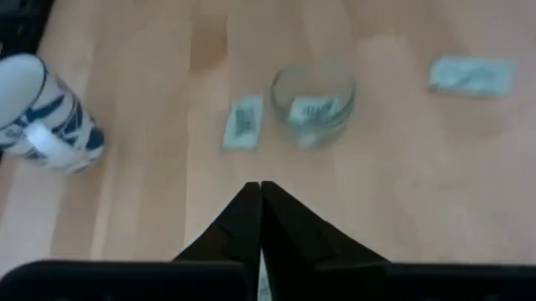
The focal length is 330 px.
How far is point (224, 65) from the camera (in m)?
0.376
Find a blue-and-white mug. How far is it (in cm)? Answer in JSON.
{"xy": [21, 112], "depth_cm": 26.1}
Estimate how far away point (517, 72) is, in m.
0.288
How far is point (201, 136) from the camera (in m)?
0.338
